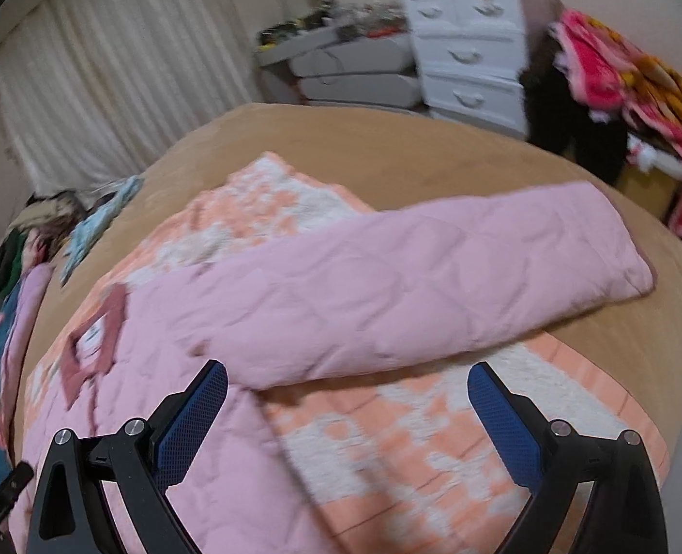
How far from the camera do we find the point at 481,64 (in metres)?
0.797

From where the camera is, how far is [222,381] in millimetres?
106

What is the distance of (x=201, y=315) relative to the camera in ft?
0.908

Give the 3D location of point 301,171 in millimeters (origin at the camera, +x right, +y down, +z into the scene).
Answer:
(-69, -181, 486)

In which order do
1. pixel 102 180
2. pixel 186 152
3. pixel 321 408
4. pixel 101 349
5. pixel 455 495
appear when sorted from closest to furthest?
pixel 455 495 < pixel 321 408 < pixel 101 349 < pixel 186 152 < pixel 102 180

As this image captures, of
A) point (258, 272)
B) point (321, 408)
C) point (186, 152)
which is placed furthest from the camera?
point (186, 152)

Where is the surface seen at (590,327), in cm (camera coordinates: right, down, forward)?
(20.0, 3.9, 17.4)

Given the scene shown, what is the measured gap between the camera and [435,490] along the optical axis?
149 mm

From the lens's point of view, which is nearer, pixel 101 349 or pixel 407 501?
pixel 407 501

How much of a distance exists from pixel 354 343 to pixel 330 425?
0.214 feet

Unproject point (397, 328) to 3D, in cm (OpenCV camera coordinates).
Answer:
(3.9, 3.6, 20.4)

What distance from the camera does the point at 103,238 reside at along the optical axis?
31.56 inches

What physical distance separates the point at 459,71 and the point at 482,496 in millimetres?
1284

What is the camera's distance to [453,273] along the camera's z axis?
0.739 feet

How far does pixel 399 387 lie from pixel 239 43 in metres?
2.879

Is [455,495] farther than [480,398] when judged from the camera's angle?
Yes

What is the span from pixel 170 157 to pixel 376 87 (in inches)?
41.79

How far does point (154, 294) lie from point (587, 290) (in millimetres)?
503

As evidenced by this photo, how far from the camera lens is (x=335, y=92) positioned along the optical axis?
1.569 metres

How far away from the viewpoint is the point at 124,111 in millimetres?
1691

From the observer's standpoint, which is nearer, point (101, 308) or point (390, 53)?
point (101, 308)

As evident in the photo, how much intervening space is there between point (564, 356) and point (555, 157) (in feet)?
0.987

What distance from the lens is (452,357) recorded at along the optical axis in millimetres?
207
